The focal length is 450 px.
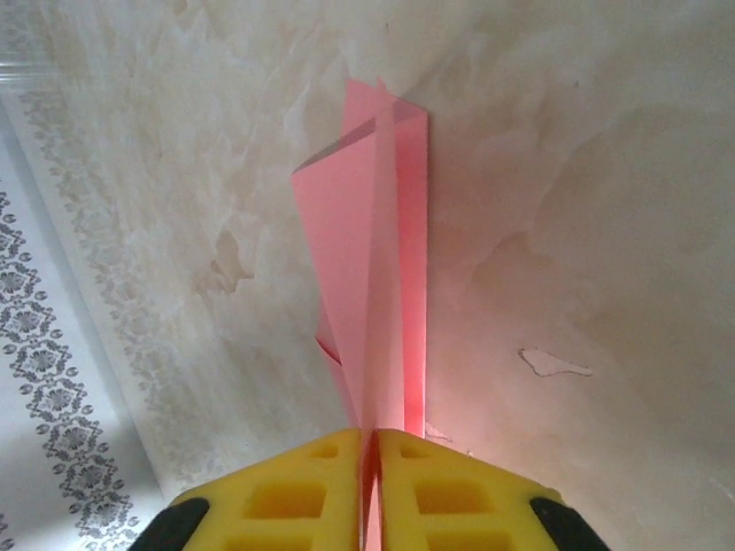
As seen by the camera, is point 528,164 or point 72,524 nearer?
point 528,164

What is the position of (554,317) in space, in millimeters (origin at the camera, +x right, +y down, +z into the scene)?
(41, 8, 99)

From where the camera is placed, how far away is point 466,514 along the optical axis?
6.0 cm

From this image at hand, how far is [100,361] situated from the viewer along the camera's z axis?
2.185 ft

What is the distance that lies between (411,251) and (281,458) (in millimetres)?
63

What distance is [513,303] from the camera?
0.347 ft

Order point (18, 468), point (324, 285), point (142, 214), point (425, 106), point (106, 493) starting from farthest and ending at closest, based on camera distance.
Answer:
point (106, 493) → point (18, 468) → point (142, 214) → point (324, 285) → point (425, 106)

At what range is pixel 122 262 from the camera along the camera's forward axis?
0.388 meters

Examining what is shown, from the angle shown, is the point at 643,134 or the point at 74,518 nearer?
the point at 643,134

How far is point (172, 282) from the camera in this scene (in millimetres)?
296

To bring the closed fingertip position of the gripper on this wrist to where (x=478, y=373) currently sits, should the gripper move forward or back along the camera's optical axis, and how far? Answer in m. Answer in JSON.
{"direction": "forward", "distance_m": 0.028}

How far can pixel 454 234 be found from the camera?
0.112 metres

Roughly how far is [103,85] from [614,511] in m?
0.332

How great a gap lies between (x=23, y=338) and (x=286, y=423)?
1.948 ft

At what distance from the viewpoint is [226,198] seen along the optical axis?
199 mm

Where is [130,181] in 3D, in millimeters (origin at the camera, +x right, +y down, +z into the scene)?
(-158, -66, 299)

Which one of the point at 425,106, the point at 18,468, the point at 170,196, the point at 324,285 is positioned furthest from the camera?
the point at 18,468

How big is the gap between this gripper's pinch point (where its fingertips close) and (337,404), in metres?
0.092

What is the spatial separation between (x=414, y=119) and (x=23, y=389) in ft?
2.375

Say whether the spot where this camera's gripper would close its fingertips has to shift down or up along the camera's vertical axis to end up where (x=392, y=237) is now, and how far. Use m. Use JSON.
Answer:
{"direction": "up", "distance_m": 0.046}

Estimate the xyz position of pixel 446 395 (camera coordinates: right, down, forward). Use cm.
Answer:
(2.3, 3.4, 13.3)

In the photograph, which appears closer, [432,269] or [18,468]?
[432,269]

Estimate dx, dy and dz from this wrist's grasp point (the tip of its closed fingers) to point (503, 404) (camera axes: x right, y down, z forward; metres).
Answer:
(0.035, -0.003, 0.024)

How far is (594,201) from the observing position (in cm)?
8.5

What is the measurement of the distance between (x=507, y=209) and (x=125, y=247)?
34.5 cm

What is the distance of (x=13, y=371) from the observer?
2.007 feet

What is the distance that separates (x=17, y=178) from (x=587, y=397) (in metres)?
0.818
